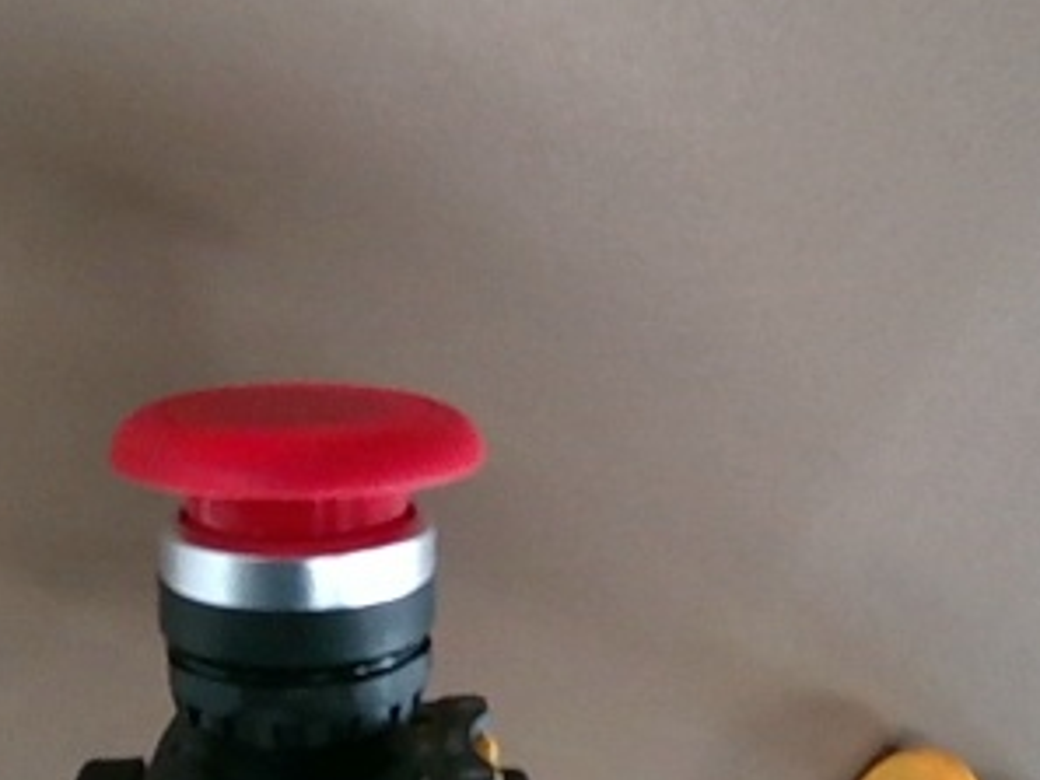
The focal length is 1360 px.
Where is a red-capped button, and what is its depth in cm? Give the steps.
Position in the image: (271, 463)
Endpoints: (113, 465), (481, 465)
Span in the image = 481 − 113 = 368 px
True span ≈ 3.7 cm
Depth = focal length × true span ÷ span in the image = 1360 × 3.7 ÷ 368 = 13.7 cm
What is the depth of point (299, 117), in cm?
25.8
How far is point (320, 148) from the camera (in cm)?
26.0
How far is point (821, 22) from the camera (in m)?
0.262
